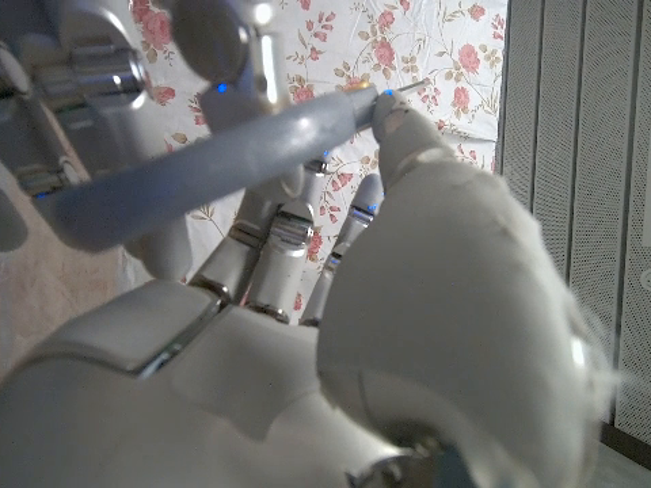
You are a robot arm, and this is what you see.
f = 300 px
Which of these is closer to the viewer: pixel [650, 94] or pixel [503, 136]?
Pixel [650, 94]
Pixel [650, 94] and pixel [617, 225]: distance?
0.43m
distance from pixel [171, 115] to pixel [503, 136]?
1.63m
For this image, determine the depth of pixel [613, 141].
1.10m
Judging by depth only, is pixel [171, 115] nearer to the viewer than pixel [617, 225]?
Yes
How far would I have to move to get from pixel [370, 45] to pixel [308, 49] in a straight line?
0.14m
Can you tell how far pixel [308, 49] is from the camera?
0.66m
How far back from the lens is pixel [370, 45]?
0.69m
